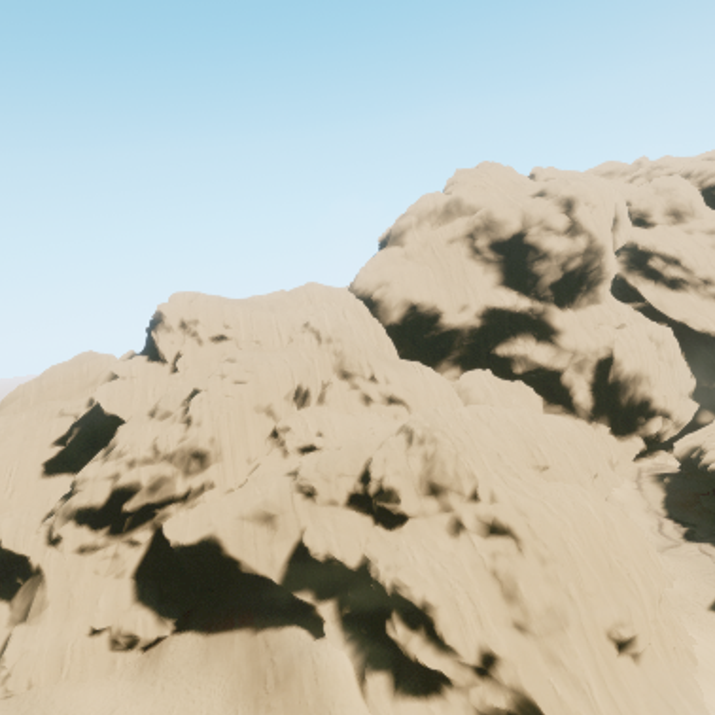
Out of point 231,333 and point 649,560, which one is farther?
point 231,333

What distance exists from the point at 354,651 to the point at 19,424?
1852 inches

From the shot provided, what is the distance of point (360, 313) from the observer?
78.9m

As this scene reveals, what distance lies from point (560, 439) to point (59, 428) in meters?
50.7

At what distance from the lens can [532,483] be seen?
4284 centimetres

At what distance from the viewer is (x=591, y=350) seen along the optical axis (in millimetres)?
79494

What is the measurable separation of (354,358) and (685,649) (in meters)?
35.8

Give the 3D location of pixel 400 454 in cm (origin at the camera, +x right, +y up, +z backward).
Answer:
(307, -701, -4547)

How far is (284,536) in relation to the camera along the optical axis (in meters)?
44.6

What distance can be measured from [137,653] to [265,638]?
10.5 m

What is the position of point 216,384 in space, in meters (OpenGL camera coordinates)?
(-12.77, -2.42, -55.29)

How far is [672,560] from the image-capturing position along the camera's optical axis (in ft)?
177

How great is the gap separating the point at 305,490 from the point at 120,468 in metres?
16.9

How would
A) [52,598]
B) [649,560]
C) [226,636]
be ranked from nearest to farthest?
1. [649,560]
2. [226,636]
3. [52,598]

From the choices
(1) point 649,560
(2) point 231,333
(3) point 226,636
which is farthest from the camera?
(2) point 231,333

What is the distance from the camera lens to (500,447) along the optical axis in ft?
161

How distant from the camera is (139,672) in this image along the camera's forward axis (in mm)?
42706

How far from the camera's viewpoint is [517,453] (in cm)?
5072

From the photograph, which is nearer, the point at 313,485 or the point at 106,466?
the point at 313,485

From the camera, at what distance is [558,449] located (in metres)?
55.2

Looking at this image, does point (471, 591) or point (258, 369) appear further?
point (258, 369)

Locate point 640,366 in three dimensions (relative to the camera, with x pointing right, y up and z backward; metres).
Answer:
(36.48, -0.99, -79.45)

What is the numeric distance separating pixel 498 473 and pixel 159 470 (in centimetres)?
2718
